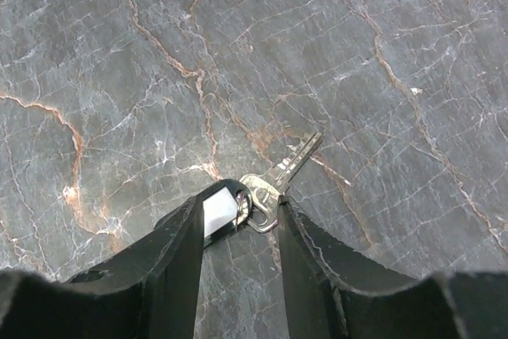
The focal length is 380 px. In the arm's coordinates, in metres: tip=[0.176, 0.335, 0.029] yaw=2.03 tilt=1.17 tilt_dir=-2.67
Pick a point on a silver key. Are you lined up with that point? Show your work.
Silver key: pixel (268, 188)
Going straight down, the gripper lands at: (241, 210)
Gap right in the picture: about 0.012 m
Gap up in the picture: about 0.011 m
Picture right, in the arm's axes = (cos(yaw), sin(yaw)) = (cos(2.03), sin(2.03)) = (-0.443, 0.896)
Picture up, in the arm's axes = (-sin(yaw), cos(yaw)) = (-0.896, -0.443)
Move = gap right * picture right + gap up * picture up = 0.012 * (-0.443, 0.896) + 0.011 * (-0.896, -0.443) = (-0.015, 0.006) m
Target = tip + move = (0.176, 0.335) + (-0.015, 0.006) = (0.161, 0.341) m
Distance to move = sqrt((-0.015)^2 + 0.006^2) = 0.016 m
Lined up (within 0.02 m)? 0.016 < 0.02, so yes
